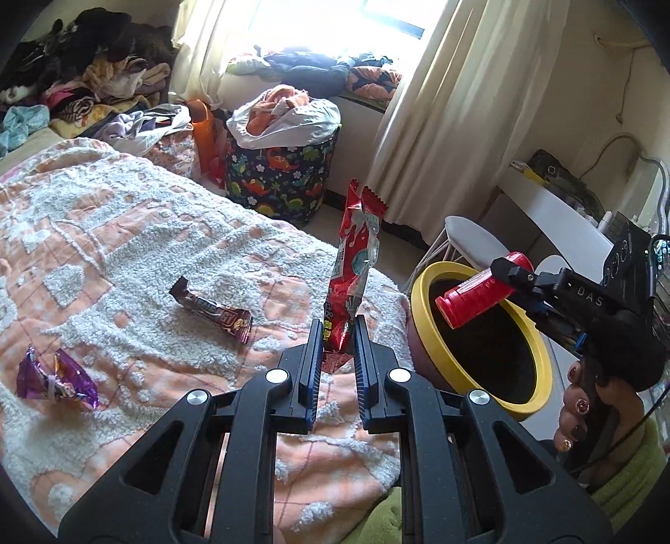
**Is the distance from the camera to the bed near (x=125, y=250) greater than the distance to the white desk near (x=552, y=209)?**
Nope.

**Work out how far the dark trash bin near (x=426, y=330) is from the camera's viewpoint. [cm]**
25.6 centimeters.

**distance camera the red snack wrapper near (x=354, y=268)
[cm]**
12.3 centimeters.

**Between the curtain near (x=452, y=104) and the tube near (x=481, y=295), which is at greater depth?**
The curtain.

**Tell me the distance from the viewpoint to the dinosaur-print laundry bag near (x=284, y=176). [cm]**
103.4 centimeters.

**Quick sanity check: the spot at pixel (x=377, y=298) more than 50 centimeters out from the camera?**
Nope.

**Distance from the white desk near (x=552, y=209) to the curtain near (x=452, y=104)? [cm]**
66.3 centimeters.

